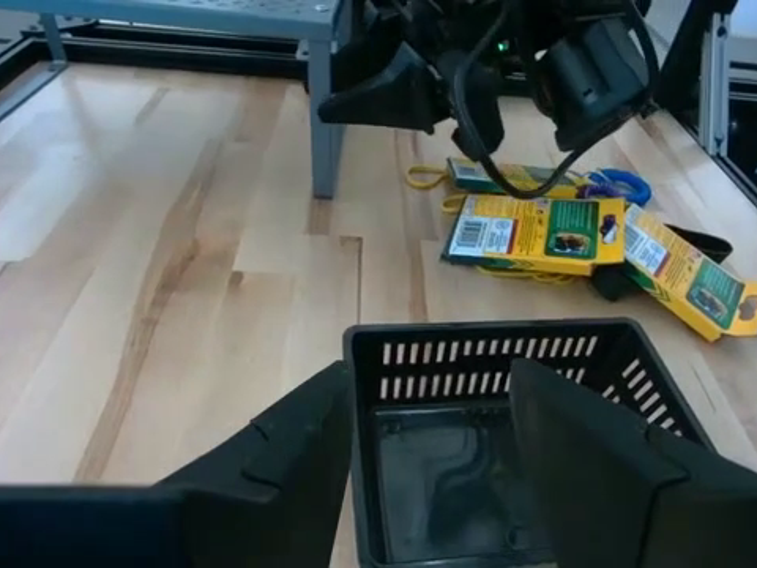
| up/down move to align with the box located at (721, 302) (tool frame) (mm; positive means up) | -70 |
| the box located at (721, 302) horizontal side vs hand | right |
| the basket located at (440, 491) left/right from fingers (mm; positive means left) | -14 |
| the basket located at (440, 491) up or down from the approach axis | down |
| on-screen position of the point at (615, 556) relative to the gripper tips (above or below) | below |
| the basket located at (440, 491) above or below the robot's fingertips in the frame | below |
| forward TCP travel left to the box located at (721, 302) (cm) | 22 |
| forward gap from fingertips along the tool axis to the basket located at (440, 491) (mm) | 102 |
